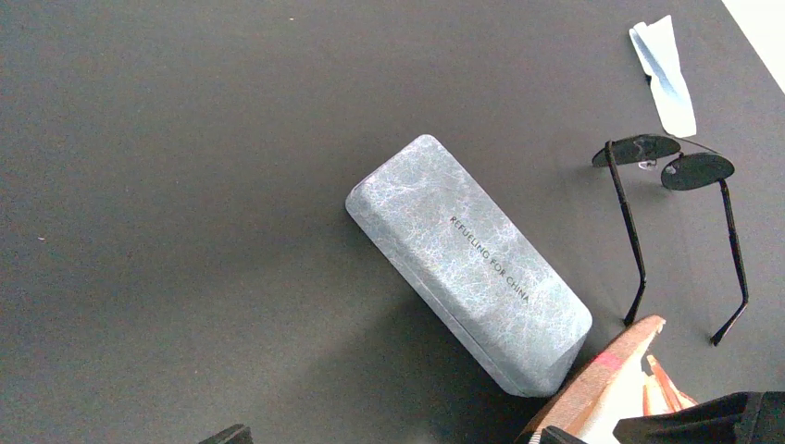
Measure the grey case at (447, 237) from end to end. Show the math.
Real span: about 15.8 cm
Edges: (383, 164), (566, 373)
Span in pixels = sqrt((566 - 383)^2 + (373 - 164)^2) = 278 px
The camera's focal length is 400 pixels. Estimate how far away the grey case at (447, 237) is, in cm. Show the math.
Distance = focal length * real span / span in pixels = 400 * 15.8 / 278 = 22.7 cm
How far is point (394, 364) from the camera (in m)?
0.23
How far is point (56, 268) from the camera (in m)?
0.18
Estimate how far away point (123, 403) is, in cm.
17.3
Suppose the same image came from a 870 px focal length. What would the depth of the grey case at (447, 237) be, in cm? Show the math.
Distance = focal length * real span / span in pixels = 870 * 15.8 / 278 = 49.4 cm
